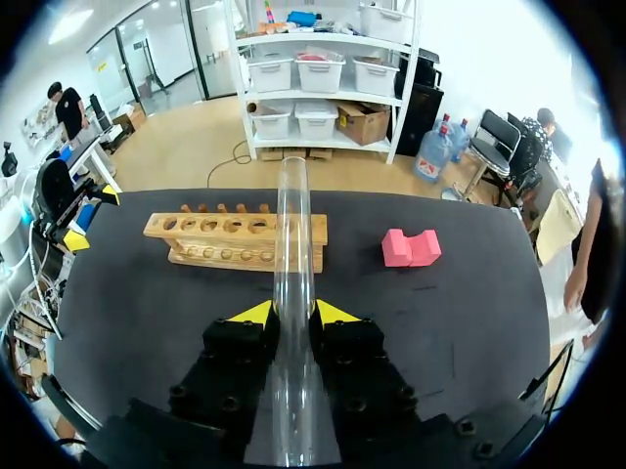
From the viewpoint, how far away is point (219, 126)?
2.10 meters

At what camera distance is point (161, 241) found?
311mm

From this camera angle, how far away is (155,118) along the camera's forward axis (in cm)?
262.7

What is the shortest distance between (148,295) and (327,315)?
1.022ft

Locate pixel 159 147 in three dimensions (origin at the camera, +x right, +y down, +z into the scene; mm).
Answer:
(-1738, -999, 1993)

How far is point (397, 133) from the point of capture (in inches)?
52.51

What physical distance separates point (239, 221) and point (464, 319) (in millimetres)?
355

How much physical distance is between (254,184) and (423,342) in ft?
4.82

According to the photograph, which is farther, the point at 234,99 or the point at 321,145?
the point at 234,99

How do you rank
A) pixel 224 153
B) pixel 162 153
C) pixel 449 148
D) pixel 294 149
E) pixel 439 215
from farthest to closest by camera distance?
pixel 162 153 > pixel 224 153 > pixel 294 149 > pixel 449 148 > pixel 439 215

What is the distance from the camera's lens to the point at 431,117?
1.27 metres

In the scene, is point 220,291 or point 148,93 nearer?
point 220,291

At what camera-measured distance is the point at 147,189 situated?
5.215 ft

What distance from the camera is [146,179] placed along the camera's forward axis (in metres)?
1.67

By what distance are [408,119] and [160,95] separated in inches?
170.22

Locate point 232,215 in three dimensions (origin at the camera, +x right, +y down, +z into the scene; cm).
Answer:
(-7.9, -1.4, 23.3)

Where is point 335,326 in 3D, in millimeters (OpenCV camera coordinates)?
(15, 42, 78)

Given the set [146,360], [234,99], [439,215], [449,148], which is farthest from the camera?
[234,99]

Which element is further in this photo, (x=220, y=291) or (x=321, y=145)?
(x=321, y=145)

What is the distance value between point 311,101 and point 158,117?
298.9 centimetres

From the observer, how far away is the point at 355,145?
1463 millimetres

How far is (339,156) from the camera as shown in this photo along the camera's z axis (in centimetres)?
163.1

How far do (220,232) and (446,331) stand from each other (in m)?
0.33
